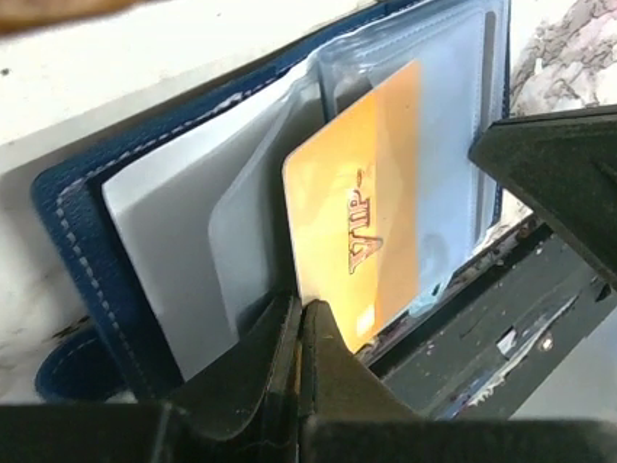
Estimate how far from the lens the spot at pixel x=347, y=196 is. about 0.15 m
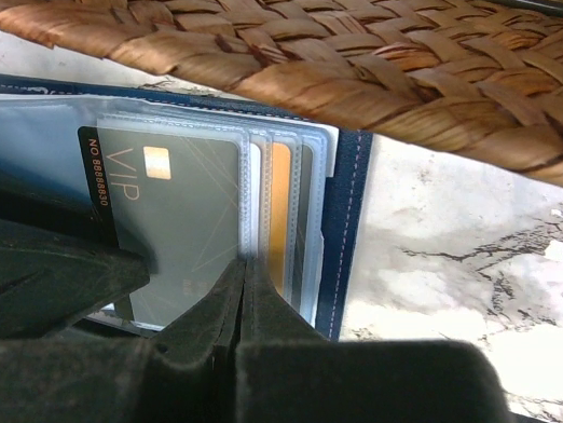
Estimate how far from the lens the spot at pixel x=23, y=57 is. about 0.15 m
